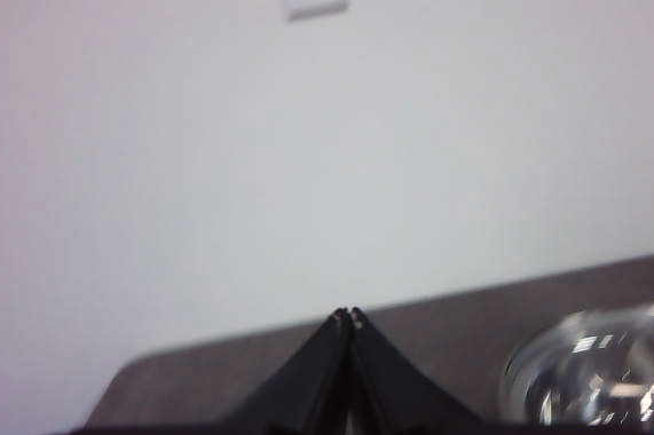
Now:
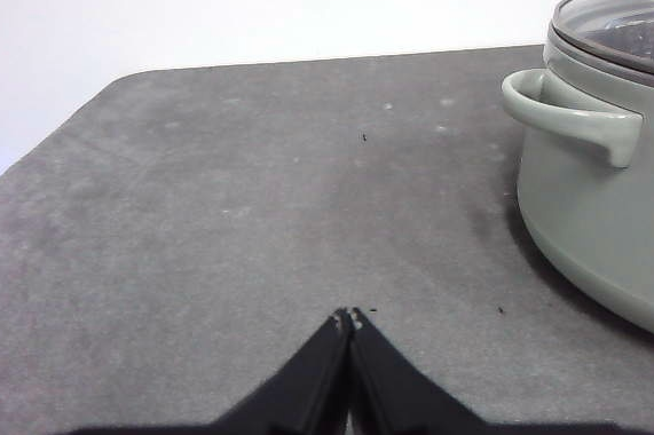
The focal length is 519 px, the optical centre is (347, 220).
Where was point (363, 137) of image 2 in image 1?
hidden
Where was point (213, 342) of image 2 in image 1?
out of view
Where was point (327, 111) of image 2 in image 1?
hidden
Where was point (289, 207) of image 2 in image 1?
out of view
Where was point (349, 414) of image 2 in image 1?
on the gripper
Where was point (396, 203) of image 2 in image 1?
out of view
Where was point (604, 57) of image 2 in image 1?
out of view
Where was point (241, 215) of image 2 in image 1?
out of view
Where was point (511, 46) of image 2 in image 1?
[469, 289]
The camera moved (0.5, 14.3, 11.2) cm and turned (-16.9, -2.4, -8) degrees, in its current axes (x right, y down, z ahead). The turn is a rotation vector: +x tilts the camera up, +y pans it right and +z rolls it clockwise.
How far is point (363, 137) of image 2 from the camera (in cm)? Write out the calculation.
In image 1: hidden, so can't triangulate
Depth by eye ~ 52.5 cm
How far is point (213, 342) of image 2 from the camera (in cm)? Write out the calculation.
In image 1: out of view, so can't triangulate
Depth by eye ~ 29.7 cm
